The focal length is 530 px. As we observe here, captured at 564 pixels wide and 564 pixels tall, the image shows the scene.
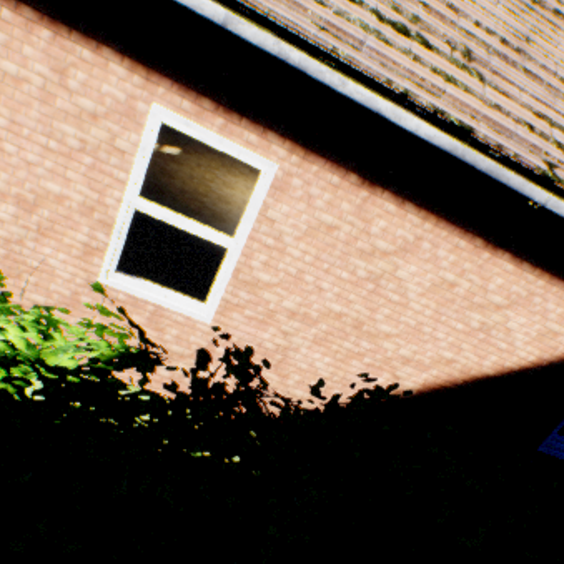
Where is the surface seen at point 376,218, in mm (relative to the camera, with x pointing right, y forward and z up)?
(836, 4693, 522)

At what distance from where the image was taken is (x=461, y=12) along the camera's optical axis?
468cm

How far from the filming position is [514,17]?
4938 mm

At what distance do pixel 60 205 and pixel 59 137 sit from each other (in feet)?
1.75

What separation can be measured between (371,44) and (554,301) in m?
2.87

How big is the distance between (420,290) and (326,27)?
2277 millimetres

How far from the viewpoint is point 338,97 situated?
3.98 m

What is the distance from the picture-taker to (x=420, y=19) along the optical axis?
4452 mm

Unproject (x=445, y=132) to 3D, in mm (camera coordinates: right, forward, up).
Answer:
(1275, 4241, 1130)

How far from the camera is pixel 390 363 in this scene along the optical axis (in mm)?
5273

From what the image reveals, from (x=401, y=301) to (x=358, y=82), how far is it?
1.94 meters

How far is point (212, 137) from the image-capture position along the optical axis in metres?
4.44

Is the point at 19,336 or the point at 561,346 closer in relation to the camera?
the point at 19,336

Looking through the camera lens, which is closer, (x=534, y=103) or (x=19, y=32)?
(x=19, y=32)

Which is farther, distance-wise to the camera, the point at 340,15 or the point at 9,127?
the point at 9,127

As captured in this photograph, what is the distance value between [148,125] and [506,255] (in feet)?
10.6

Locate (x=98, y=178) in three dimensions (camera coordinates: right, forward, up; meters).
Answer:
(-1.45, 4.59, 0.79)

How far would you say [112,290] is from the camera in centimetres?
497

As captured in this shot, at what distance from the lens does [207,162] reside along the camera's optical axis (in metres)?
14.2

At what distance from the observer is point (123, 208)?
4664 mm

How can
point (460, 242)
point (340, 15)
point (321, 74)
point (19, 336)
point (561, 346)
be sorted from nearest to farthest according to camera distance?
point (19, 336) < point (321, 74) < point (340, 15) < point (460, 242) < point (561, 346)

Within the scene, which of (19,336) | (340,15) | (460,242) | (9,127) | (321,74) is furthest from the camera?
(460,242)

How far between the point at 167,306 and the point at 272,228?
1.22 meters
